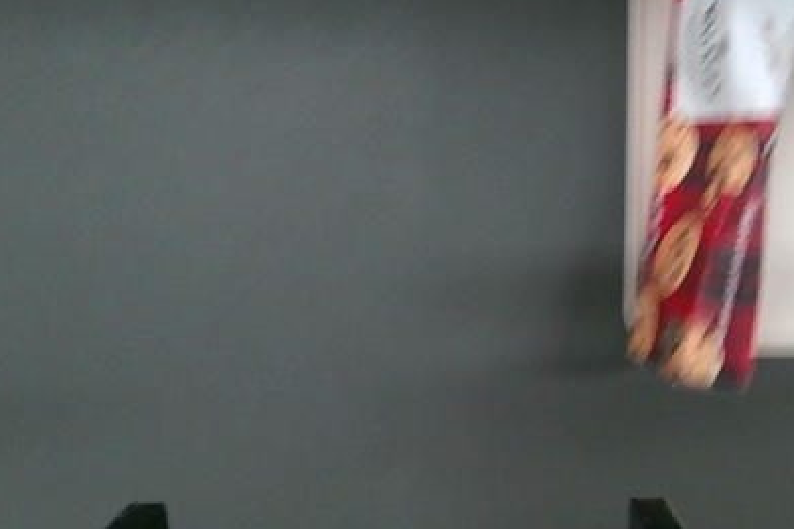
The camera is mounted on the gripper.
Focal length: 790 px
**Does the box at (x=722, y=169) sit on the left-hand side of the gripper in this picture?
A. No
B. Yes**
A

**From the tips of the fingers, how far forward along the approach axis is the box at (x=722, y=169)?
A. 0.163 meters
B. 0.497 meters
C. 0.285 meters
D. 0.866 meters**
C

